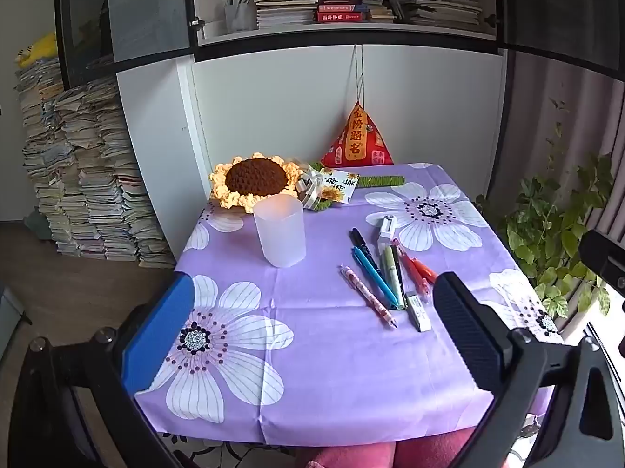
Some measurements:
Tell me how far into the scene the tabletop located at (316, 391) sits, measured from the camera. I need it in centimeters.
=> Looks like 26.3 cm.
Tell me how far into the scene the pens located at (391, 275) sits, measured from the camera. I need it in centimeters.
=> Looks like 39.7 cm.
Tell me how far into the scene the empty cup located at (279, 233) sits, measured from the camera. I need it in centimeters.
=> Looks like 40.8 cm.
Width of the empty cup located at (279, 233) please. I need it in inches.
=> It's about 2.9 in across.
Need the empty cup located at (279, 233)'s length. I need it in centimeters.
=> It's about 11.7 cm long.
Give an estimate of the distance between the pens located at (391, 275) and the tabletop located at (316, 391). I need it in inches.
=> That's roughly 7.9 in.
